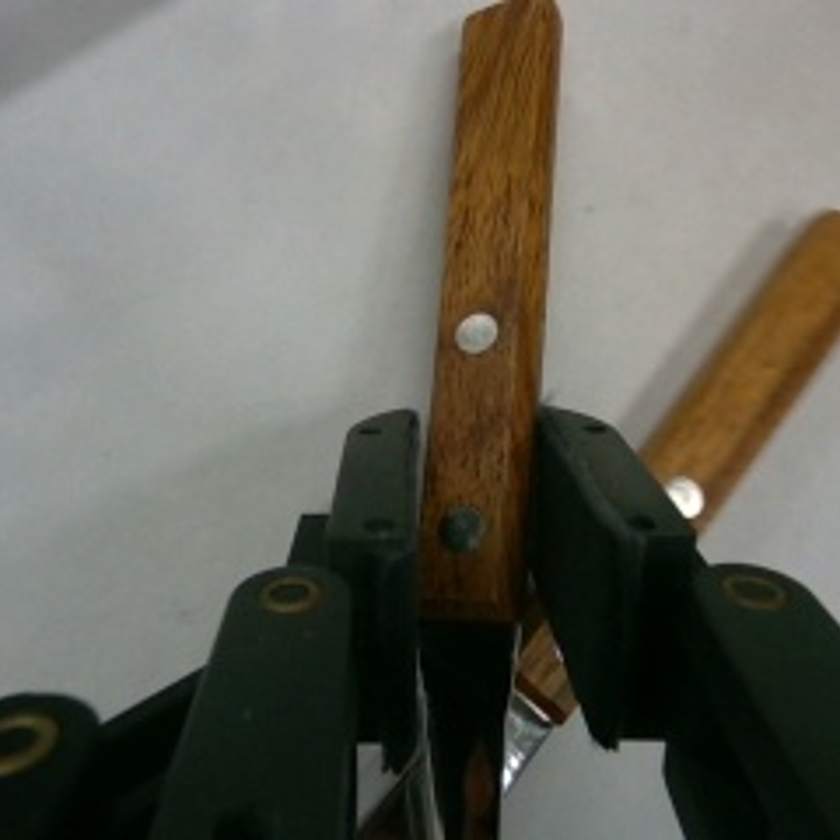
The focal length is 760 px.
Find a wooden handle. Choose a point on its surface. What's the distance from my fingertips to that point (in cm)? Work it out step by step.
Where the fingertips would meet: pixel (482, 463), depth ≈ 11.2 cm
Wooden handle: pixel (491, 309), depth ≈ 9.1 cm
Ahead = object depth - fingertip depth = 9.1 - 11.2 = -2.1 cm
Right of the fingertips ≈ -0.1 cm
Down from the fingertips ≈ -2.0 cm
Distance = √(ahead² + right² + down²) = √((-2.1)² + (-0.1)² + (-2.0)²) = 2.9 cm
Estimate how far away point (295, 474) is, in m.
0.11
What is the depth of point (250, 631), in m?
0.06
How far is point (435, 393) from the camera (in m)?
0.09
